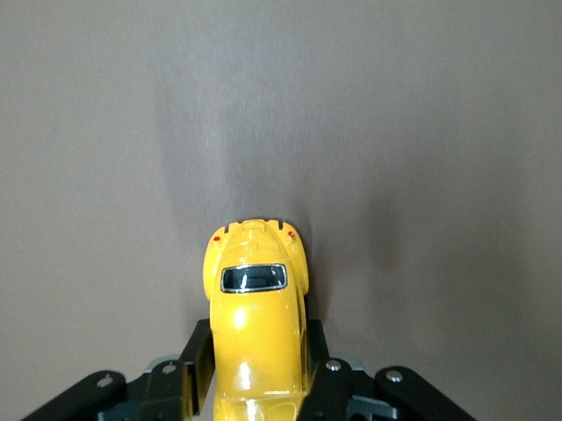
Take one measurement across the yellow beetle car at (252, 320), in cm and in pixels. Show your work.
True size ≈ 3.8 cm
Opposite edges: (210, 321), (305, 319)
Size in the image = √((305 - 210)² + (321 - 319)²) = 95 px
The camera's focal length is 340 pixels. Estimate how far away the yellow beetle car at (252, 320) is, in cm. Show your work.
Distance = focal length × true size / size in the image = 340 × 3.8 / 95 = 13.6 cm
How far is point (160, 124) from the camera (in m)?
0.162
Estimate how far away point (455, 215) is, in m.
0.155
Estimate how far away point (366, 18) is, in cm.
15.0
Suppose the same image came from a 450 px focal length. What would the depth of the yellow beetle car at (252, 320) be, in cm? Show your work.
Distance = focal length × true size / size in the image = 450 × 3.8 / 95 = 18.0 cm
